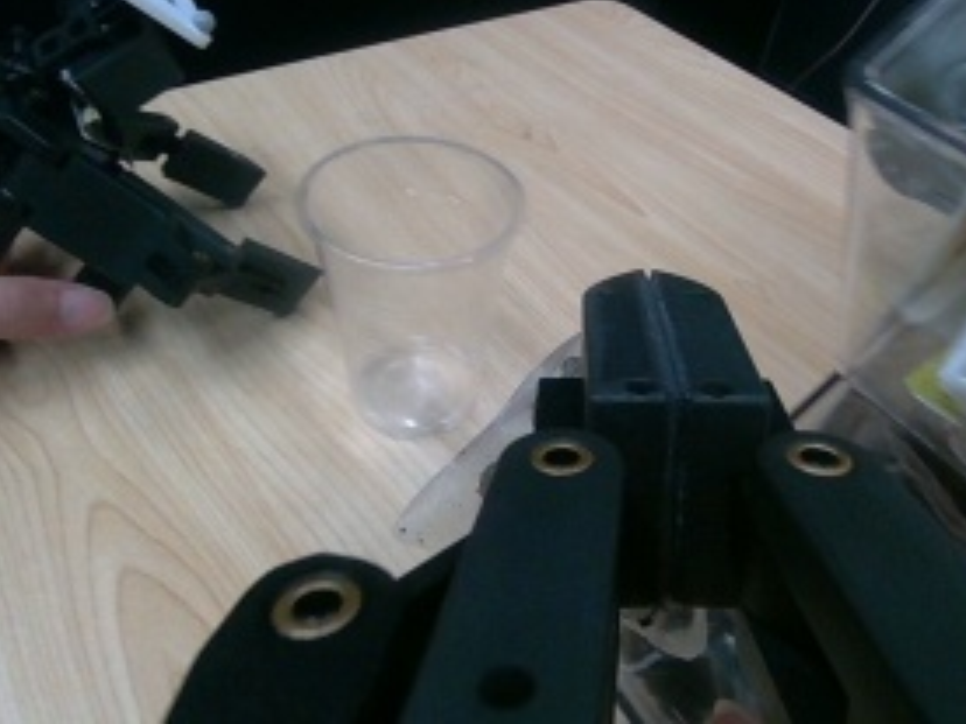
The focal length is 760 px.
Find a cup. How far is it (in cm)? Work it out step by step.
Position in the image: (407, 201)
Edges: (392, 136), (471, 408)
Span in the image = √((471 − 392)² + (408 − 136)²) = 283 px
True span ≈ 10.3 cm
Depth = focal length × true span ÷ span in the image = 760 × 10.3 ÷ 283 = 27.7 cm
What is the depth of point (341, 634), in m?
0.055
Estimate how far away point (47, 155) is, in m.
0.234
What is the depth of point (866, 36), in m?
1.456
